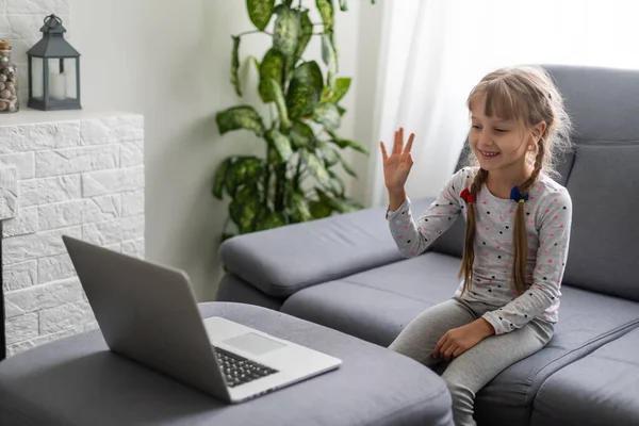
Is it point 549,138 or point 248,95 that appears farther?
point 248,95

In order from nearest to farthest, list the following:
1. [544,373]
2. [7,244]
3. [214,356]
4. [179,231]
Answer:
[214,356]
[544,373]
[7,244]
[179,231]

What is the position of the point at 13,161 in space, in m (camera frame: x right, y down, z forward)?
(-0.79, -0.13, 2.42)

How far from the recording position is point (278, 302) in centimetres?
243

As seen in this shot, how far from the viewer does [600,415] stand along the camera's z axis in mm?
1757

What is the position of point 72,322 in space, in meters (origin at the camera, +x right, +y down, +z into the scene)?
(-0.70, 0.31, 2.66)

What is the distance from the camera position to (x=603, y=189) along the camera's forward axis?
244 cm

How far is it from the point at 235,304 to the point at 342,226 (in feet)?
2.32

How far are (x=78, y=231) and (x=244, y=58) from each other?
936mm

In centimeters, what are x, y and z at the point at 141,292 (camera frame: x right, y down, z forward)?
(-30, 13, 157)

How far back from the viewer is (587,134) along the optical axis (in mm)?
2527

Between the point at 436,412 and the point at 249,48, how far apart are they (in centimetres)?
187

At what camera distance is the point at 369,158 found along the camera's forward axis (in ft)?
11.9

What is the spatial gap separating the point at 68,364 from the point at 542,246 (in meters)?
0.99

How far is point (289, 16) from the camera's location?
2.94 m

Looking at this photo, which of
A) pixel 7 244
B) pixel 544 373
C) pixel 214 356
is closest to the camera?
pixel 214 356

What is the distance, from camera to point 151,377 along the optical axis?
1663 millimetres

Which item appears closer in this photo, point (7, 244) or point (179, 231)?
point (7, 244)

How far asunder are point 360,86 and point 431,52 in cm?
49

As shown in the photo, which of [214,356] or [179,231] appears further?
[179,231]

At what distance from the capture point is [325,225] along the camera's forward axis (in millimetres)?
2723

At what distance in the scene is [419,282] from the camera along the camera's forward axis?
95.9 inches

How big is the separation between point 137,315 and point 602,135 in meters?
1.44
